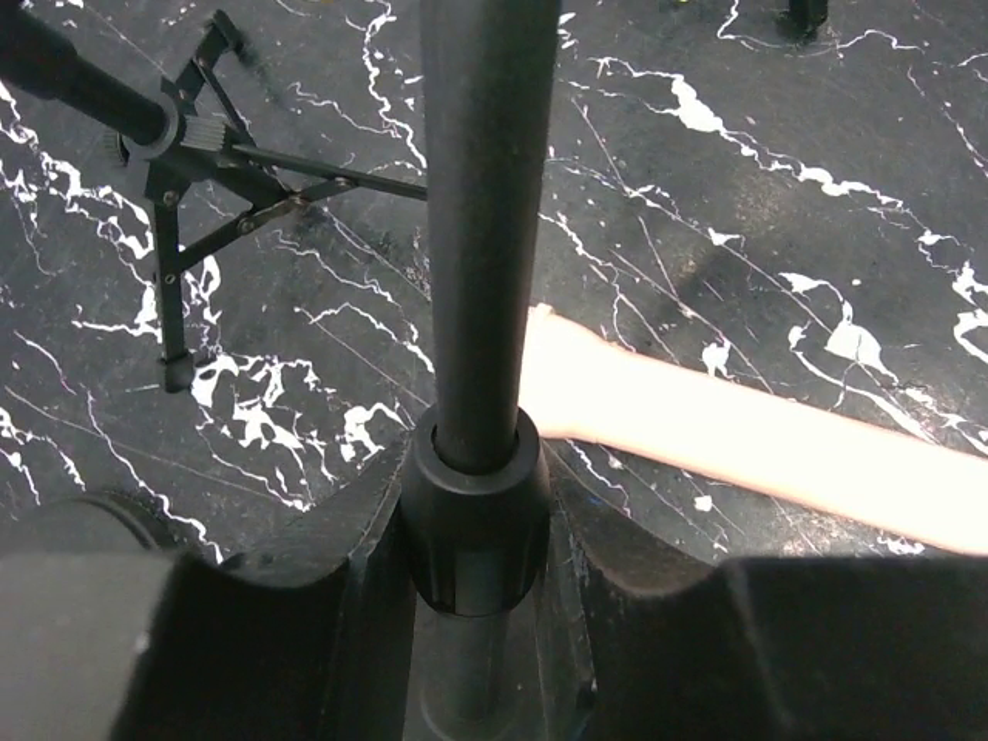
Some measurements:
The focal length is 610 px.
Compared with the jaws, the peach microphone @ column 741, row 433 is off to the right.
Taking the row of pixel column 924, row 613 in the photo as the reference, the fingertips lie above it.
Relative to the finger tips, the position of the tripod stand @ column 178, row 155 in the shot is higher.
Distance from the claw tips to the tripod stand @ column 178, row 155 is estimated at 14.5 centimetres.
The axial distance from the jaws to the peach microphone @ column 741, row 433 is 3.2 centimetres.
